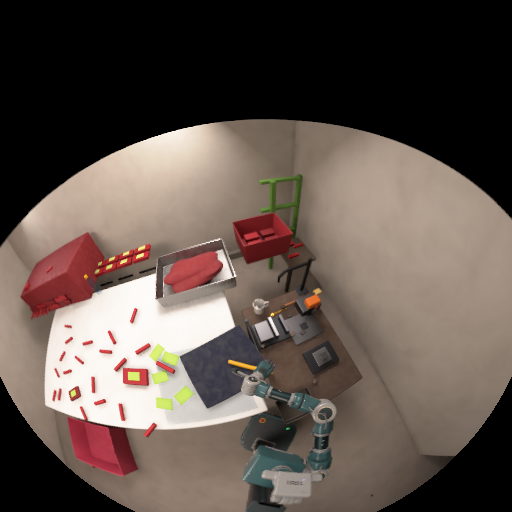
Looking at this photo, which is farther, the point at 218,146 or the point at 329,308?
the point at 329,308

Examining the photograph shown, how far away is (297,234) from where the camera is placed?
2396mm

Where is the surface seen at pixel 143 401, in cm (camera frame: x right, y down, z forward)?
(-71.3, 92.3, 62.6)

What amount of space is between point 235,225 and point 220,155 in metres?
0.787

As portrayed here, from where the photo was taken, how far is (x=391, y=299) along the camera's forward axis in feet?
3.484

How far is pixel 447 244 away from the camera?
0.536m

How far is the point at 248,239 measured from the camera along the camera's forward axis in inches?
60.23

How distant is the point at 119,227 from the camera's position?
1563mm

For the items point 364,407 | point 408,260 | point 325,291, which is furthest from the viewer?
point 325,291

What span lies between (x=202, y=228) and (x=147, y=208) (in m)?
0.739

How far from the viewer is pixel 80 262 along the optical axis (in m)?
1.089

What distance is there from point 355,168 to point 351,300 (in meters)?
1.302

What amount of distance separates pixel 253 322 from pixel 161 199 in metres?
1.563

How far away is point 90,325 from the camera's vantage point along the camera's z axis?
947 millimetres

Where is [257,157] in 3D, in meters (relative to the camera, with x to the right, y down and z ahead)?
(0.017, -1.101, 1.690)

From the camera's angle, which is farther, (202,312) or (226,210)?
(226,210)

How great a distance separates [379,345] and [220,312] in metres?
1.565

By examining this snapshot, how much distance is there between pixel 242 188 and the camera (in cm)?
189.7

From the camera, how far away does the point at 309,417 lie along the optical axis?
103.2cm

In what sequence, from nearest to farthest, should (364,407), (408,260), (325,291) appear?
1. (408,260)
2. (364,407)
3. (325,291)

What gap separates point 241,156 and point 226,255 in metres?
1.095

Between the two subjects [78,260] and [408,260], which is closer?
[408,260]

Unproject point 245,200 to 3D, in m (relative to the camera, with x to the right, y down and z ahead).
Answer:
(-0.129, -0.683, 2.021)
